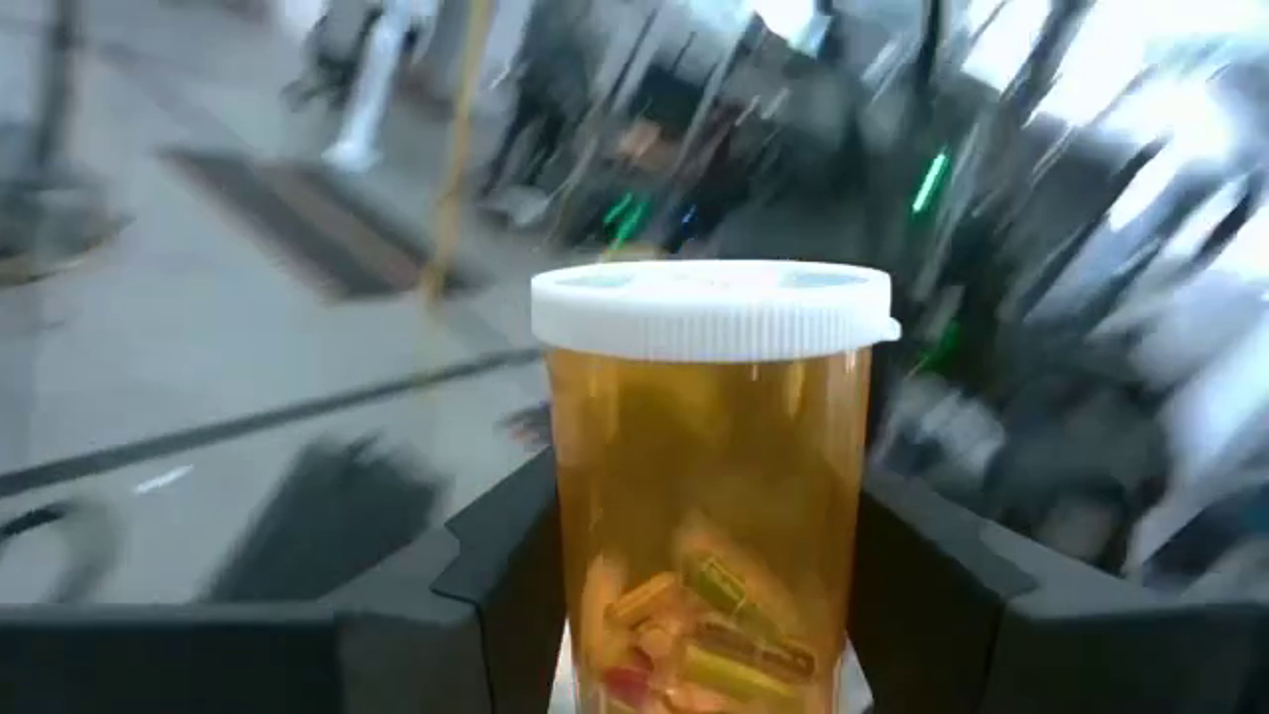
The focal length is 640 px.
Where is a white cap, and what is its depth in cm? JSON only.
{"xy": [671, 310], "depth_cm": 7.0}
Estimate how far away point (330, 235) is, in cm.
301.9
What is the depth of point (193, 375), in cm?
185.1
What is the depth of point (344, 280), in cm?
271.7
